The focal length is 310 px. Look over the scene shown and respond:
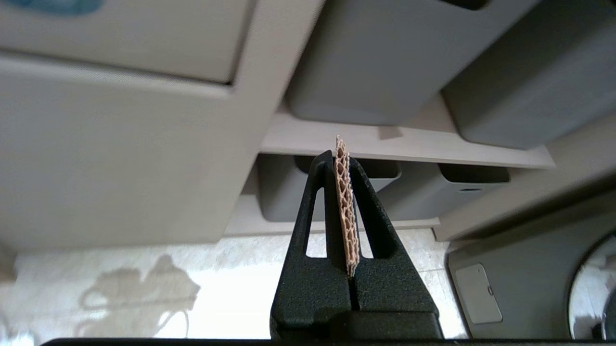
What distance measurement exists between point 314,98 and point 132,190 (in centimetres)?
31.4

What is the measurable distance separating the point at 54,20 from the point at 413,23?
350 mm

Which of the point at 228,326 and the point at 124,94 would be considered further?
the point at 228,326

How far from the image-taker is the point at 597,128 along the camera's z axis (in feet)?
2.162

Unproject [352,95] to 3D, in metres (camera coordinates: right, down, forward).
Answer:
(0.073, -0.125, 0.492)

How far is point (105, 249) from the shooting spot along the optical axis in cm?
74.7

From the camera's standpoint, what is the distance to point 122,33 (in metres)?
0.263

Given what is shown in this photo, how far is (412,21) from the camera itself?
368mm

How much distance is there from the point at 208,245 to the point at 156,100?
0.570m

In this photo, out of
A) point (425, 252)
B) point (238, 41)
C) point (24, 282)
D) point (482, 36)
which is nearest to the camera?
point (238, 41)

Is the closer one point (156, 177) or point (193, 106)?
point (193, 106)

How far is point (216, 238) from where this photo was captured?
77.8 cm

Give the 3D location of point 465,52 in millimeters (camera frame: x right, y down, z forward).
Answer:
(220, -168, 429)

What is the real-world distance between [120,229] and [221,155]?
32.6 centimetres

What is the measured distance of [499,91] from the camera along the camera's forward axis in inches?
21.94

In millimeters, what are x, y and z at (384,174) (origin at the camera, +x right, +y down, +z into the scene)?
(181, -2, 724)

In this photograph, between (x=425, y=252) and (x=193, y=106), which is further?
(x=425, y=252)

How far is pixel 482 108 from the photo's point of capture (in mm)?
596

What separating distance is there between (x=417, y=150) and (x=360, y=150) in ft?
0.427

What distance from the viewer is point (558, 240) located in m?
0.726

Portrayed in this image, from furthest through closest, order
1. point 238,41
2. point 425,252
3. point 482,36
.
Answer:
point 425,252 → point 482,36 → point 238,41

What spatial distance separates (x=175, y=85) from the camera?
0.320m

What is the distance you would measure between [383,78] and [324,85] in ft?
0.289
